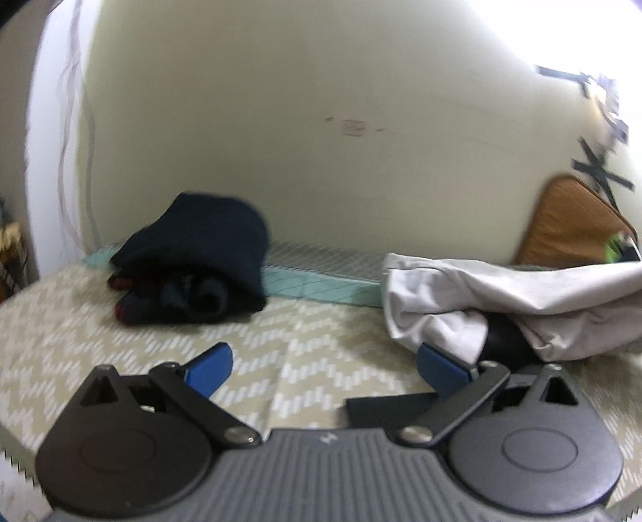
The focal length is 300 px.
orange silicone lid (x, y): Not in this picture.
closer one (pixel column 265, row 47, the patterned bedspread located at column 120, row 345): patterned bedspread located at column 120, row 345
